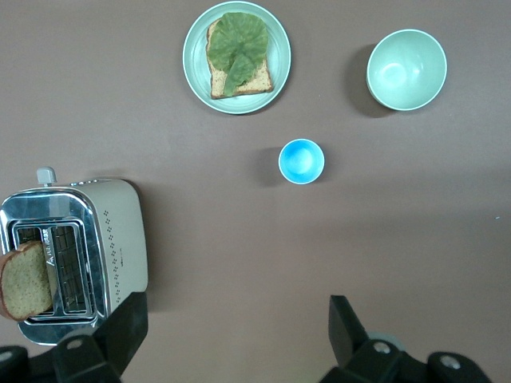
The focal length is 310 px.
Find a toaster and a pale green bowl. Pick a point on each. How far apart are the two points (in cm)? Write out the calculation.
Toaster: at (88, 223), depth ≈ 45.7 cm
Pale green bowl: at (407, 65), depth ≈ 56.6 cm
Offset across the image ≈ 59.8 cm
Depth offset = 56.6 - 45.7 = 10.9 cm
Straight-line distance = sqrt(offset across the image^2 + depth offset^2) = sqrt(59.8^2 + 10.9^2) = 60.8 cm
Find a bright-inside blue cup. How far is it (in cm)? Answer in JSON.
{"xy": [300, 159], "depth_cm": 60.5}
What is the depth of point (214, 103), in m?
0.58
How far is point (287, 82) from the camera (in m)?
0.59
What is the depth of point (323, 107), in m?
0.59
